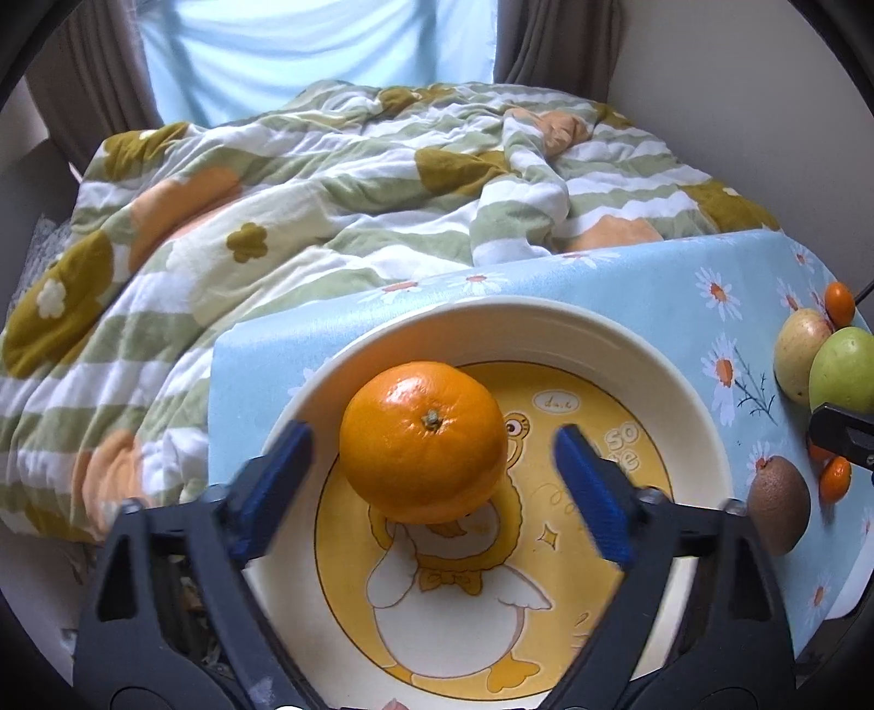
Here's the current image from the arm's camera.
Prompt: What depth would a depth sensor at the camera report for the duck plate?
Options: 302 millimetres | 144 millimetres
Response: 144 millimetres

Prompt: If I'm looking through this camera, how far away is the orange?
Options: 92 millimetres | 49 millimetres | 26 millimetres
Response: 92 millimetres

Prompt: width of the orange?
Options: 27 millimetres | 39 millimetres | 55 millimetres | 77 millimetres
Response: 55 millimetres

